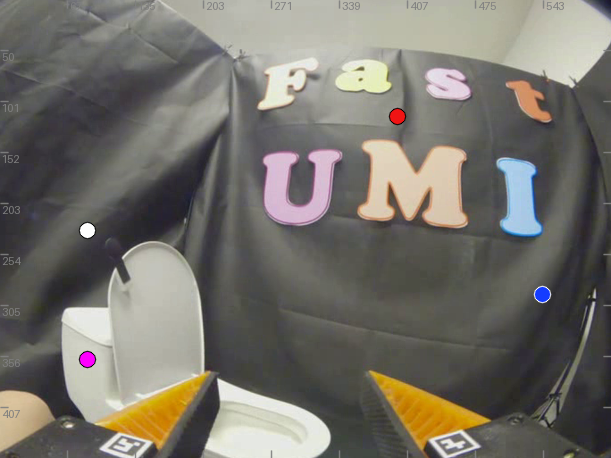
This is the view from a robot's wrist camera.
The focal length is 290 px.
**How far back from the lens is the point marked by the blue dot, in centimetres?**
Around 66.3 centimeters.

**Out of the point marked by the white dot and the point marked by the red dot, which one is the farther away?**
The point marked by the red dot is the more distant one.

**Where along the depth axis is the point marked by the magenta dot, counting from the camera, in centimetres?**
46.6 centimeters, roughly.

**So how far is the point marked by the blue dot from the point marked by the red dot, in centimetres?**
Close to 89.9 centimeters.

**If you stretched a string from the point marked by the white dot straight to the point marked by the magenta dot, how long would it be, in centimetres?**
My estimate is 54.7 centimeters.

